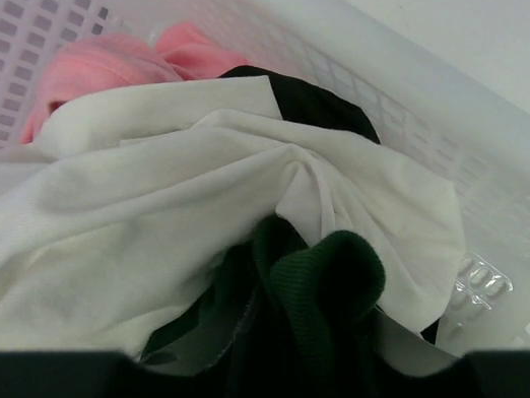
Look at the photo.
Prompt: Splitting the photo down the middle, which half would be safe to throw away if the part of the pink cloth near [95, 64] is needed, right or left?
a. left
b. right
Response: b

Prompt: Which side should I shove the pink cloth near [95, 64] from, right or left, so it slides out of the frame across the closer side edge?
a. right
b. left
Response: a

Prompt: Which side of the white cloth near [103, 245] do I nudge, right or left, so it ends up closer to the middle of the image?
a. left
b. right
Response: a

